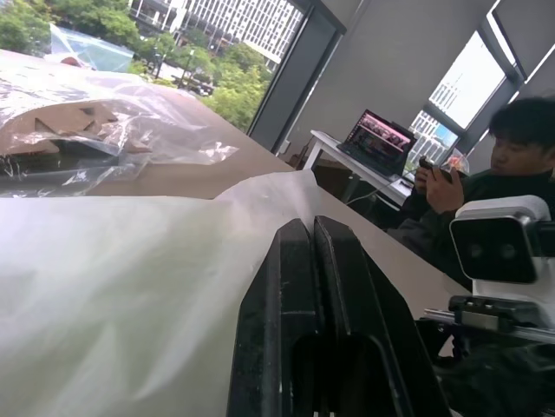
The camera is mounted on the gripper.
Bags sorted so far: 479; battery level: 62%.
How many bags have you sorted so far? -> 479 bags
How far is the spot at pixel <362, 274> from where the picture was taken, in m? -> Approx. 0.069 m
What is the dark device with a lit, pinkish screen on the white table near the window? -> Laptop
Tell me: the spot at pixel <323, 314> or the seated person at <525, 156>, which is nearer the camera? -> The spot at pixel <323, 314>
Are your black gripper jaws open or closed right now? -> Closed
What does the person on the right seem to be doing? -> Looking at a handheld device
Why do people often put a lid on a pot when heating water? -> A lid keeps the heat in so the water boils faster.
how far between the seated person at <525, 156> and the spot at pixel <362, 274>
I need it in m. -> Approx. 1.060 m
